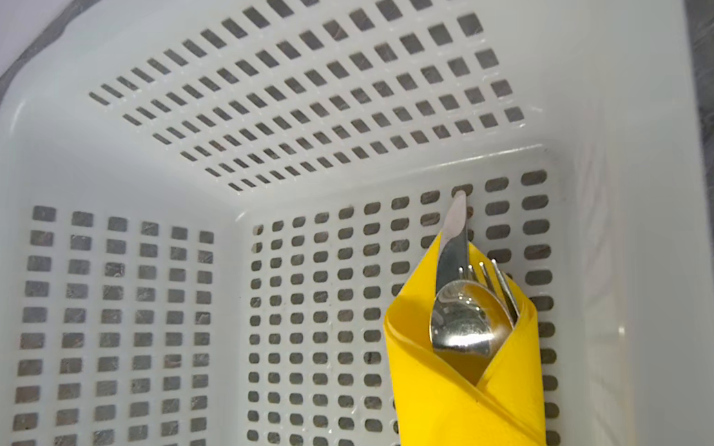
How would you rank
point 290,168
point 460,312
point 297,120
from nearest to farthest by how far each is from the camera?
point 460,312, point 297,120, point 290,168

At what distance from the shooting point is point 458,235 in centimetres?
18.8

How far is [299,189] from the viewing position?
253mm

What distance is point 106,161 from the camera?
0.242 meters

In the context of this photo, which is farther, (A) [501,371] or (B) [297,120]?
(B) [297,120]

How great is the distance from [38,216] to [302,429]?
0.146 meters

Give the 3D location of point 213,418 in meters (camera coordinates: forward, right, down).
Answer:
(0.264, -0.077, 0.102)

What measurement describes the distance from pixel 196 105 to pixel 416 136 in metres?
0.090

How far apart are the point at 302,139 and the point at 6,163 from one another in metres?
0.121

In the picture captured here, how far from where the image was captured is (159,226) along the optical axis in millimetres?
257

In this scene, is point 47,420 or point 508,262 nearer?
point 508,262

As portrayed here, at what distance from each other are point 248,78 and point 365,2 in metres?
0.060

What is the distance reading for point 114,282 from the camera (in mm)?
240

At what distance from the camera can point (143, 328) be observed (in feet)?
0.806

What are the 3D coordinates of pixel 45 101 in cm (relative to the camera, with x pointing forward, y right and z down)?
(22.3, -12.5, -4.5)

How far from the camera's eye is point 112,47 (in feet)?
0.623

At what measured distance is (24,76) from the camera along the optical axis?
8.82 inches

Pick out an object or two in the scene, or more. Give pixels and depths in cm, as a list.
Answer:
- utensils (457, 307): 17.2 cm
